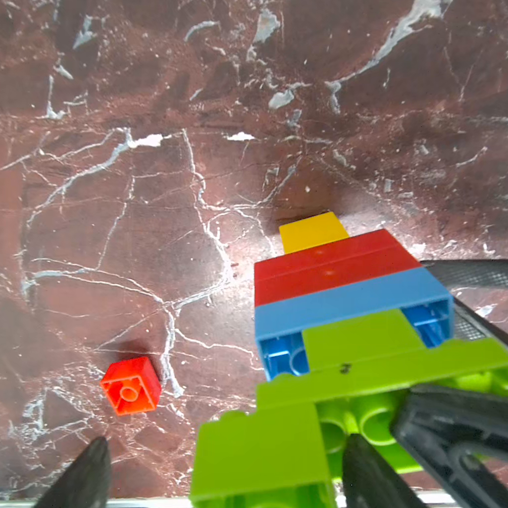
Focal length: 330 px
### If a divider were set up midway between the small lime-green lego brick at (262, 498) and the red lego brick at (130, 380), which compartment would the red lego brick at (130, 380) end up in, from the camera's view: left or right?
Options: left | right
left

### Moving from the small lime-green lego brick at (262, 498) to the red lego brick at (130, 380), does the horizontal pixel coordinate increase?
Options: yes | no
no

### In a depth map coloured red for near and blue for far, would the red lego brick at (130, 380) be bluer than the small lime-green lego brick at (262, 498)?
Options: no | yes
yes

